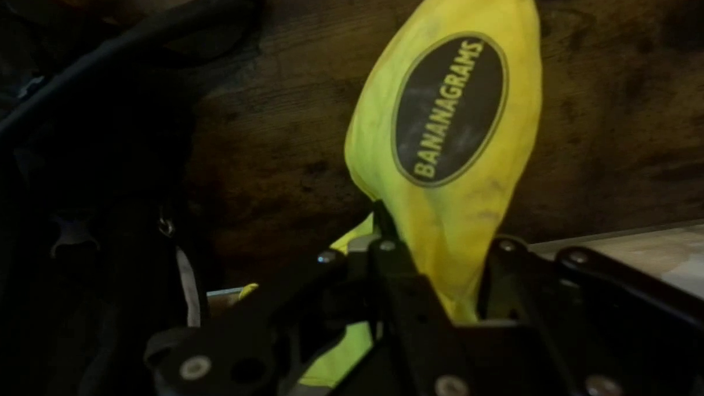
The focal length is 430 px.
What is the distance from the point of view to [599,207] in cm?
40.2

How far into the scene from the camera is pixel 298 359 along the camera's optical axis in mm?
110

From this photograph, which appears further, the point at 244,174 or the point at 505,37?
the point at 244,174

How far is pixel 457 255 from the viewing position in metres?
0.136

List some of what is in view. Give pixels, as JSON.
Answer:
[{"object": "dark label", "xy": [450, 109]}]

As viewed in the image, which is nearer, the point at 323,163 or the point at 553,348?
the point at 553,348

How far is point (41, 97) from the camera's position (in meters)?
0.258

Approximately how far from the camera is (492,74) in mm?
131

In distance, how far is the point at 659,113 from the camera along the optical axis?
0.362 meters

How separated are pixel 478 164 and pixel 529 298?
48 millimetres

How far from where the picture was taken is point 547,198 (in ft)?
1.311

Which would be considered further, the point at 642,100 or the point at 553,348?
the point at 642,100

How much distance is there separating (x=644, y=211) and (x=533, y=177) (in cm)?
11.5

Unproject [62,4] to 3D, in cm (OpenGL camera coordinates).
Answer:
(-20.7, 13.8, -30.1)

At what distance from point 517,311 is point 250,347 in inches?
2.48

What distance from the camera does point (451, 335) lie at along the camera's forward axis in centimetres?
8.2

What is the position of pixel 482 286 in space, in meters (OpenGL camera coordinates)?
(0.043, -0.029, -0.140)

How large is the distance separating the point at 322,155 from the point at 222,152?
9.0cm
